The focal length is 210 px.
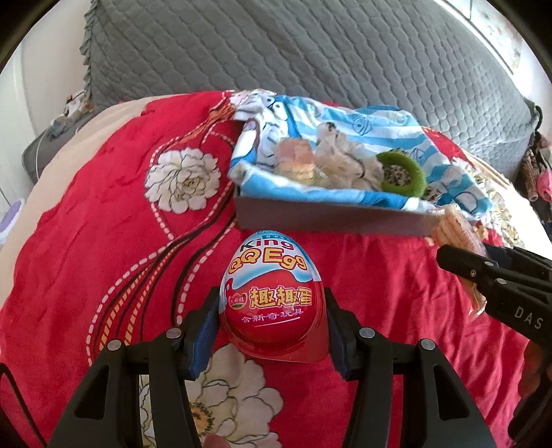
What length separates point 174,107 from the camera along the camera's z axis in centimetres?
31.2

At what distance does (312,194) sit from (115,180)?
0.202 metres

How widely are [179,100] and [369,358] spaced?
0.468 meters

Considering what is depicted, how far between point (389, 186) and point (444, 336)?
0.163 m

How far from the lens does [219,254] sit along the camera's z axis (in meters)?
0.168

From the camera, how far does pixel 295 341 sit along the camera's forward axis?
88 mm

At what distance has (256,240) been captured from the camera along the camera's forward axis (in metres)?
0.105

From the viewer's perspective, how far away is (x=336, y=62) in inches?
15.53

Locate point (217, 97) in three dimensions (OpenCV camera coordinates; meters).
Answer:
(-0.110, -0.273, 0.344)

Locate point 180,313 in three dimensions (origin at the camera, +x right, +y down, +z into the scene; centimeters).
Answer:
(-6.5, 5.4, 13.2)

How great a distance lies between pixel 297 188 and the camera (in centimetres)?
15.4

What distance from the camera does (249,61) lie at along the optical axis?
39.3cm

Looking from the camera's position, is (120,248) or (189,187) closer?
(120,248)

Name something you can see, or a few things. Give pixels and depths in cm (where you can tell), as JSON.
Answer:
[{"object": "grey quilt", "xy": [276, 52]}, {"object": "packet", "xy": [455, 224], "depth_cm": 11.8}, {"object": "red floral blanket", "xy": [121, 207], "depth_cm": 16.7}]

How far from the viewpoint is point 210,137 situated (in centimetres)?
25.2

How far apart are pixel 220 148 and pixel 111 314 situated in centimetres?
21.5

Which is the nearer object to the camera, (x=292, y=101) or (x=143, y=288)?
(x=143, y=288)

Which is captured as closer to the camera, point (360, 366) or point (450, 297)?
point (360, 366)
